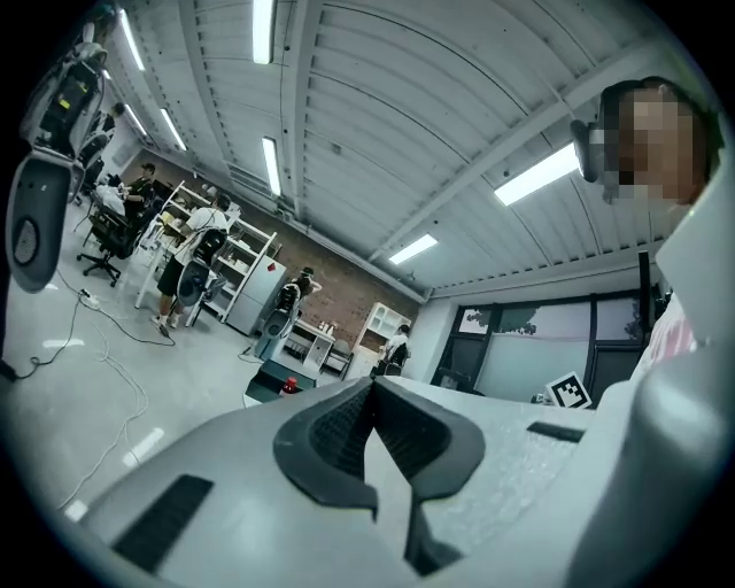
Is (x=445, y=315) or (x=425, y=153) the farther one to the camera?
(x=445, y=315)

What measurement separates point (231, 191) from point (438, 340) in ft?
20.89

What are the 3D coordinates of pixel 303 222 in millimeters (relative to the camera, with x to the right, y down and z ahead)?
(-1687, -1759, 4070)

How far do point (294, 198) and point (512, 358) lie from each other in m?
4.92

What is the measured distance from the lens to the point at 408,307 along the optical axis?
4.69 metres

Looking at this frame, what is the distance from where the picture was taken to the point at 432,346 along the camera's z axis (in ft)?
11.98

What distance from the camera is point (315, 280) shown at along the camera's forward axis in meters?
4.01

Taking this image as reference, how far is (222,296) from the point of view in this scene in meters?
3.10

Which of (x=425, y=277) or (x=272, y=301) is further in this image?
(x=425, y=277)

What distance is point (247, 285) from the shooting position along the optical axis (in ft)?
9.69

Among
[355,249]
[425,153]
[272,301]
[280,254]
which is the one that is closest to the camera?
[425,153]

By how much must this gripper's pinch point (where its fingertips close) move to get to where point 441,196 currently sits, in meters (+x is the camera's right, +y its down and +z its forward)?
(0.813, -1.150, 1.675)

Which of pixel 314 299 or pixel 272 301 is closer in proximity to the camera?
pixel 272 301

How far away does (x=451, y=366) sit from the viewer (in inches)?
131.28

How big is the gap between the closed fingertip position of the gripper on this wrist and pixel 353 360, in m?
3.69

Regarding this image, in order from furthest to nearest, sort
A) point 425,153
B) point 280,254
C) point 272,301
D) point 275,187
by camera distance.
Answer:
point 280,254 → point 272,301 → point 275,187 → point 425,153

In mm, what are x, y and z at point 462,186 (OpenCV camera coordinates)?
(956, -1097, 1530)

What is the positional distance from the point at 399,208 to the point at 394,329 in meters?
2.80

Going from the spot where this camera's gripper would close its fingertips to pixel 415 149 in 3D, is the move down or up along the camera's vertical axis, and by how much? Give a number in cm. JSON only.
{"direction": "up", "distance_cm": 161.3}

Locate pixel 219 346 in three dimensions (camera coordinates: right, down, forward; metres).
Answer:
(-2.051, 0.747, 1.877)

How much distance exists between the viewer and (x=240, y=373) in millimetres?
1630

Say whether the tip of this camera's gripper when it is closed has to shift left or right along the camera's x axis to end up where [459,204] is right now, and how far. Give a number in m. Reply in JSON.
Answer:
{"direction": "right", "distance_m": 1.142}

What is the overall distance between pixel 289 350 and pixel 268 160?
3.61 m

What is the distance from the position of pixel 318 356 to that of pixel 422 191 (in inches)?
138.61

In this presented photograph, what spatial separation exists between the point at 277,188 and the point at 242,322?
8.314 feet

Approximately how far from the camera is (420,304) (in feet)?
15.88

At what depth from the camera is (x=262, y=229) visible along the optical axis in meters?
3.72
